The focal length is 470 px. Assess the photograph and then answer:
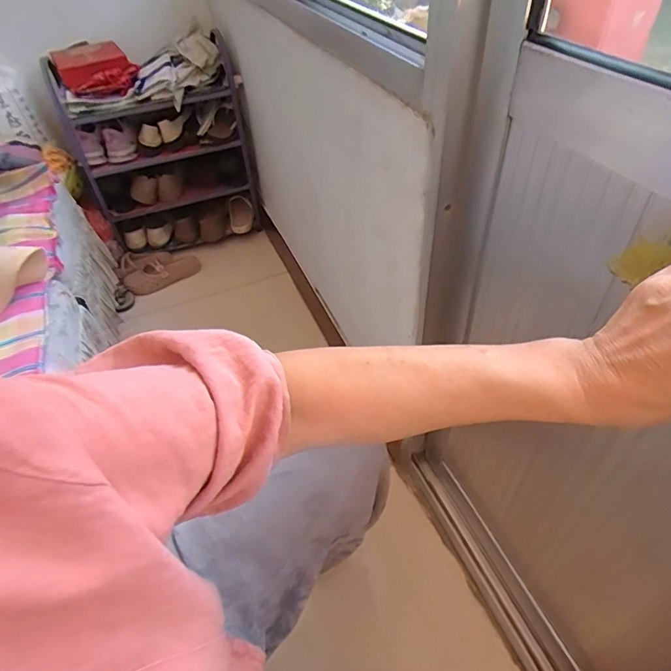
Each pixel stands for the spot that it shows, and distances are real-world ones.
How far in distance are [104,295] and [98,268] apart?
11.6 centimetres

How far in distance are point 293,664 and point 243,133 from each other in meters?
1.729

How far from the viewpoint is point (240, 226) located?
6.200 ft

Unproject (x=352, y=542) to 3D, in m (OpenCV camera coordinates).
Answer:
(0.022, 0.278, 0.628)

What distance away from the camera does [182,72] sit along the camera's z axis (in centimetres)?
161.9

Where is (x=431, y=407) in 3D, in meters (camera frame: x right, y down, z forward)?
(0.064, 0.048, 0.313)

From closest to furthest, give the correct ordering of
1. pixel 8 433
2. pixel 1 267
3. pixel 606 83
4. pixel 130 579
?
pixel 8 433
pixel 130 579
pixel 1 267
pixel 606 83

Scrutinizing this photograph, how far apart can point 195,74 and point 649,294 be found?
1725mm

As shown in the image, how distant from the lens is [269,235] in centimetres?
181.7

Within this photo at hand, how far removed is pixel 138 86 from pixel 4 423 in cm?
170.7

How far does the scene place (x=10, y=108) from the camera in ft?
4.685

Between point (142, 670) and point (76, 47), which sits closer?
point (142, 670)

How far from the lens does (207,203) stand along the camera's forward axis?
1815 millimetres

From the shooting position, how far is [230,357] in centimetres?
29.8

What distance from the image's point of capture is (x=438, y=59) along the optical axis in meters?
0.485

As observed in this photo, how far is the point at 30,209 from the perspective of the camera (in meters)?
1.168

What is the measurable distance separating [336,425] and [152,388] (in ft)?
0.403

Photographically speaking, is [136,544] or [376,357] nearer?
[136,544]

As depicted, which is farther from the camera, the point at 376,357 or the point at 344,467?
the point at 344,467

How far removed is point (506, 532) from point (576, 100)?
115.3cm

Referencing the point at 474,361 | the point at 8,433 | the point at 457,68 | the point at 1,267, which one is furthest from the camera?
the point at 1,267

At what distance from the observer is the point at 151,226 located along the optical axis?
1.730m

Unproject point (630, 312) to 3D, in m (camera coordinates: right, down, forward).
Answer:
(0.185, -0.014, 0.292)
